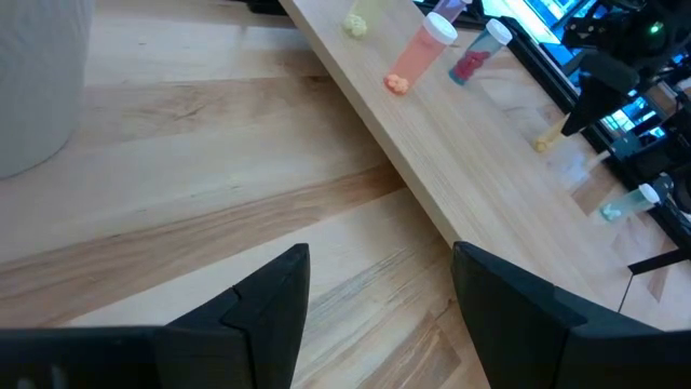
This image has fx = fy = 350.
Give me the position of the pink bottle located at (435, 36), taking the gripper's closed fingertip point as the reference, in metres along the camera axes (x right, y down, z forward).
(0.053, -0.135, 0.141)
